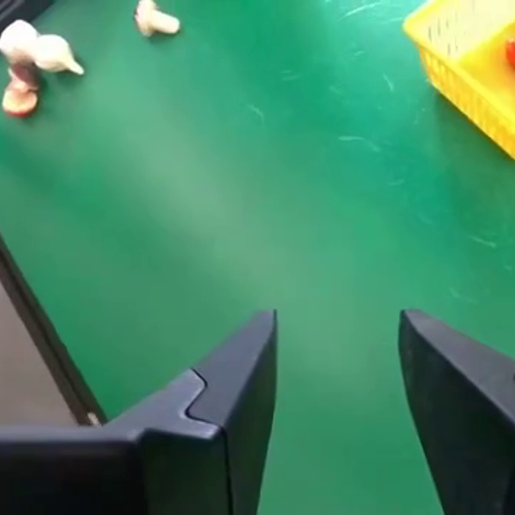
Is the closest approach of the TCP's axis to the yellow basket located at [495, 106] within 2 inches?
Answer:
no
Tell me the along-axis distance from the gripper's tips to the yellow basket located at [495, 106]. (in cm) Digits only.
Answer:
17.7
